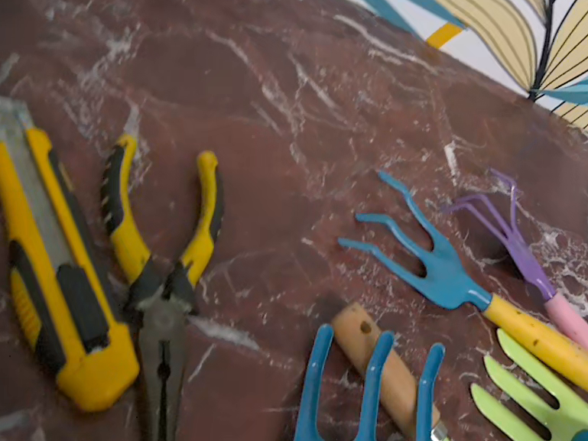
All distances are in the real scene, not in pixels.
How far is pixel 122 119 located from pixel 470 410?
275 millimetres

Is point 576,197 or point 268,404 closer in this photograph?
point 268,404

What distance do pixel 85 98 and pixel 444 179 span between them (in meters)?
0.272

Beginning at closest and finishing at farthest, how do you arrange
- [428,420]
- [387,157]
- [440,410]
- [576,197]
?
[428,420] → [440,410] → [387,157] → [576,197]

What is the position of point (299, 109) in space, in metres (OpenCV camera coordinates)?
(0.008, -0.080, 0.404)

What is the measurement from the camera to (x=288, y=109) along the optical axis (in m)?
0.399

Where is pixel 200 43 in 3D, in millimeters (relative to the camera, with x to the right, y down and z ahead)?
(-64, -122, 399)

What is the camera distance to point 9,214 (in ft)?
0.872

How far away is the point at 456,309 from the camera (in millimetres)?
359

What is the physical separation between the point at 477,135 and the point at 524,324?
0.207 meters

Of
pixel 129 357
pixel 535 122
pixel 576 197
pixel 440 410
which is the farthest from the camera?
pixel 535 122

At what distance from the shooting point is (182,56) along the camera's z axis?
38.5 cm

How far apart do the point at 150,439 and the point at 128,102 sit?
191mm

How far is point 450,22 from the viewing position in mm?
527

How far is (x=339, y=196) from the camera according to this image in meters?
0.374

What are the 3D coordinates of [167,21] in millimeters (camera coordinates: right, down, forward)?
(-86, -136, 398)

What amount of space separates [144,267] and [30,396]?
67 mm

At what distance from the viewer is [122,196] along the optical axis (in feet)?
0.948

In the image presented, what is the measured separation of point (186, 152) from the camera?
0.341 m

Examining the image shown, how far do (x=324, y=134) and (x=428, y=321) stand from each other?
0.155 meters

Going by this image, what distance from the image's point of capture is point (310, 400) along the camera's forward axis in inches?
10.71

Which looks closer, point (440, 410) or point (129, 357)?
point (129, 357)
